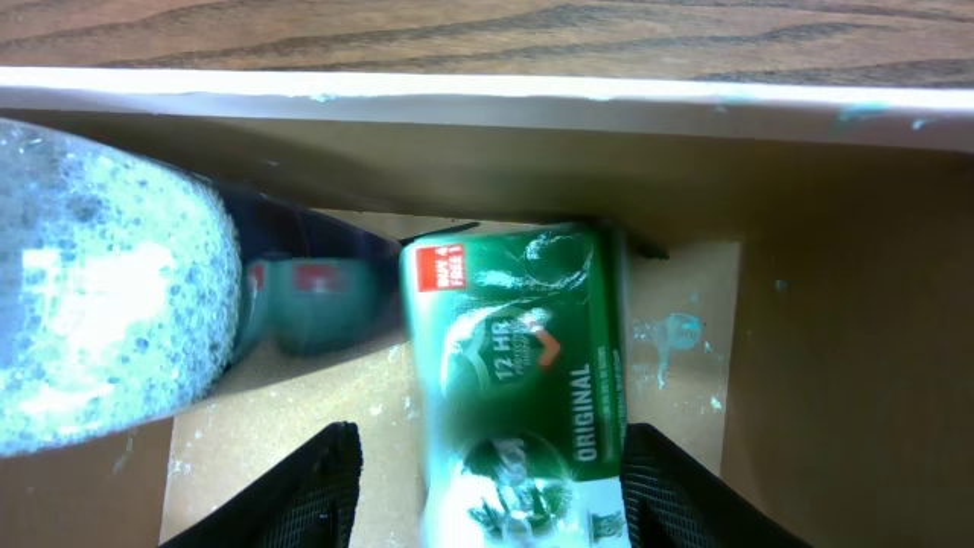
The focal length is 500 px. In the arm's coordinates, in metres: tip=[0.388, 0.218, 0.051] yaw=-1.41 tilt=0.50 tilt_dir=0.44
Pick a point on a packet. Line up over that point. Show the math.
Packet: pixel (512, 296)
Going straight down, the gripper lands at: (499, 415)
Offset right in the image ≈ 0.003 m
Offset up in the image ≈ 0.030 m
Image right, in the arm's axes = (cos(yaw), sin(yaw)) = (cos(-1.41), sin(-1.41)) = (0.160, -0.987)
Image up, in the arm's axes = (-sin(yaw), cos(yaw)) = (0.987, 0.160)
Move = offset right · image right + offset up · image up = 0.003 · (0.160, -0.987) + 0.030 · (0.987, 0.160) = (0.030, 0.002) m
Goal = tip + move = (0.388, 0.218) + (0.030, 0.002) = (0.418, 0.220) m
Length of the move = √(0.030² + 0.002²) = 0.030 m
Lined up before moving (within 0.02 m)? 0.030 ≥ 0.02, so no
